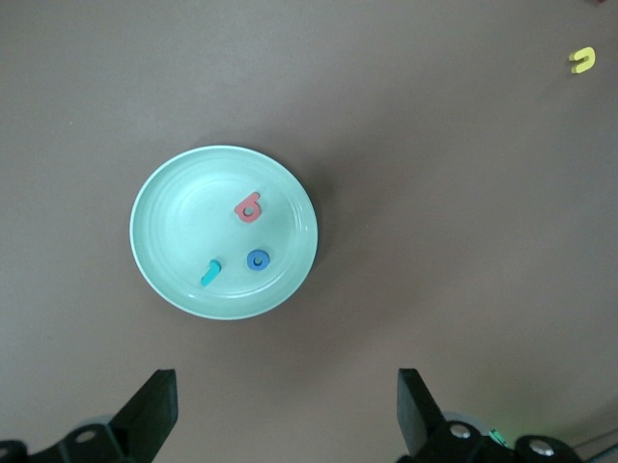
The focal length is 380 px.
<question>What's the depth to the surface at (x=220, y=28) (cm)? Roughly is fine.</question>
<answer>36 centimetres</answer>
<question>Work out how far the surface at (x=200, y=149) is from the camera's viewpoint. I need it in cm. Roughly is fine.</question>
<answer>37 centimetres</answer>
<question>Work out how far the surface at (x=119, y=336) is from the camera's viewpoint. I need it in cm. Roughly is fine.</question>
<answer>45 centimetres</answer>
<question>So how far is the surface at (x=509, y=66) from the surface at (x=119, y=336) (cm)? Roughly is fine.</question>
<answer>55 centimetres</answer>
